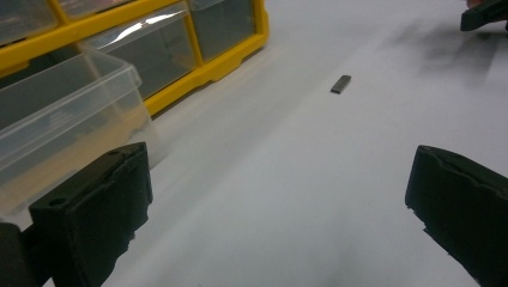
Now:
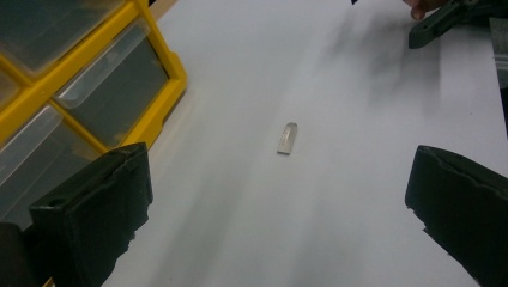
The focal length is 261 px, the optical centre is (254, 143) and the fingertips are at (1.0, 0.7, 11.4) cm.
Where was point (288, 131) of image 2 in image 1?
[343, 79]
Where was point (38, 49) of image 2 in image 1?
out of view
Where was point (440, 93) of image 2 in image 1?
[486, 77]
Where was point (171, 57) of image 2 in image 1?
[264, 16]
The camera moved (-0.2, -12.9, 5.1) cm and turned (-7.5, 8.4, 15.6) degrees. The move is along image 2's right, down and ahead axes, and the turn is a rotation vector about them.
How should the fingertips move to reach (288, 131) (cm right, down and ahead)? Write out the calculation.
Match in image 1: (343, 79)
Lens distortion: small
With the camera's turn undone = (343, 79) rotated by (7.5, -8.4, -15.6) degrees = (280, 27)
Disparity in y = 27 - 131 = -104 px
Pixels from centre = 27 - 143 = -116 px
Depth = (focal length * move down - pixels from centre * move ahead) / disparity = (261 * (-12.9) - (-116) * 5.1) / (-104) = (-3366.9 - (-591.6)) / (-104) = -2775.3 / (-104) = 26.7 cm
Right of the camera = (x - centre x) * depth / focal length = (288 - 254) * 26.7 / 261 = 3.5 cm
Down from the camera = (y - centre y) * depth / focal length = (131 - 143) * 26.7 / 261 = -1.2 cm
Offset = (right, down, depth) - fingertips = (3.5, -1.2, 26.7) - (1.0, 0.7, 11.4) = (2.5, -1.9, 15.3) cm
Would closing now pinch that exact spot? no
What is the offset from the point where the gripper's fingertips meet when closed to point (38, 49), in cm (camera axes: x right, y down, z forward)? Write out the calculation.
Match in image 1: out of view, so can't triangulate
Estimated depth ~ 18.9 cm
Right of the camera ~ -15.8 cm
Down from the camera ~ -6.9 cm
Offset = (right, down, depth) - fingertips = (-15.8, -6.9, 18.9) - (1.0, 0.7, 11.4) = (-16.8, -7.6, 7.5) cm
Would closing now pinch that exact spot? no
